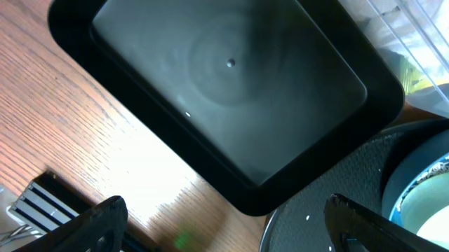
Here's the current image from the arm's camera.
Operator: Tell me the sideways distance I'd have to cover to line up with the shallow black tray near (278, 91). Report lengths in centimeters. No need to be exact.
Robot: right by 5 cm
Operator: Depth to the shallow black tray near (278, 91), please. Report lengths in centimeters. No need to be exact.
Robot: 23 cm
